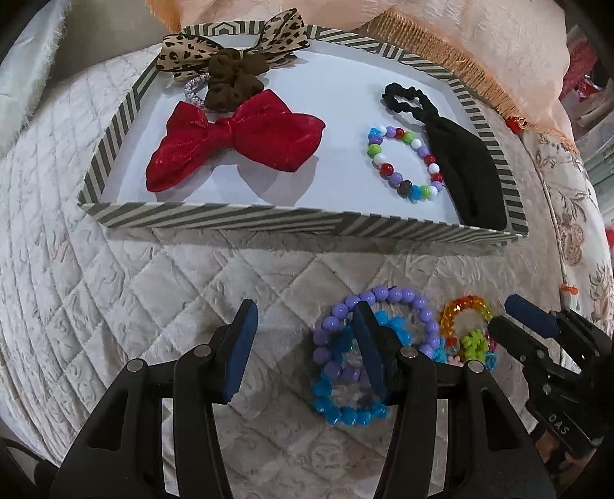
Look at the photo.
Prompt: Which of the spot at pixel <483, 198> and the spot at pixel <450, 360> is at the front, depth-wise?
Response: the spot at pixel <450, 360>

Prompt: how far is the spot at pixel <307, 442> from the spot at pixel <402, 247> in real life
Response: 13.6cm

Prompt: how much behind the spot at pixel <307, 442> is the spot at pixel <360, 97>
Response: 8.0cm

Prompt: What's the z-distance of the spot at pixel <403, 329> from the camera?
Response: 11.9cm

